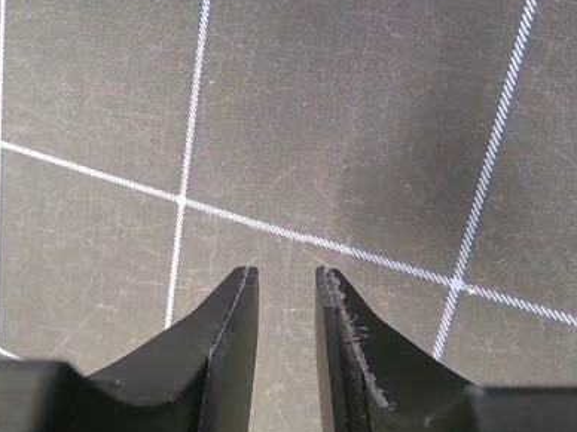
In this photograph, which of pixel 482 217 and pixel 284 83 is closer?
pixel 482 217

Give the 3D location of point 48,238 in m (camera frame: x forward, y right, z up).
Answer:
(0.268, -0.110, -0.010)

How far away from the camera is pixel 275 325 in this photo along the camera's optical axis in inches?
8.79

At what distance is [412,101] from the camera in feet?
0.60

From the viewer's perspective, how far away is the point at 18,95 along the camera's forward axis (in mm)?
259

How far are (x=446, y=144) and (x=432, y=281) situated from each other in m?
0.04

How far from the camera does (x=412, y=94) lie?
0.18m

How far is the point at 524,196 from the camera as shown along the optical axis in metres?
0.17

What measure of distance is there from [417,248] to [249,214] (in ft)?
0.21

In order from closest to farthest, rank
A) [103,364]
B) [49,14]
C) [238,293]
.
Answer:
[238,293]
[49,14]
[103,364]

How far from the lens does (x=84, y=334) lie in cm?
27.0

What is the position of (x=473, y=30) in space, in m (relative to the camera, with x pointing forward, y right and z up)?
(0.172, 0.055, 0.055)

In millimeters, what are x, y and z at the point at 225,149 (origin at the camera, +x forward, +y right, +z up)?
(218, -23, 25)

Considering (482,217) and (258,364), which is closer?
(482,217)

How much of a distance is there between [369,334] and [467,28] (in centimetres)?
11.3

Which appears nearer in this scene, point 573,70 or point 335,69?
point 573,70

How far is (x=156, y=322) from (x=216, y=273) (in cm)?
4.1

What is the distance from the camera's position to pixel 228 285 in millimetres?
126

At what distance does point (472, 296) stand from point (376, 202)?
0.142ft

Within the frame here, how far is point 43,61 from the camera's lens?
248mm

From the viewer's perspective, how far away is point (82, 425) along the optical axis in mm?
39

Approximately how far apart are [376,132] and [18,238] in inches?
7.22

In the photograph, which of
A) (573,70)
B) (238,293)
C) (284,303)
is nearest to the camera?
(238,293)
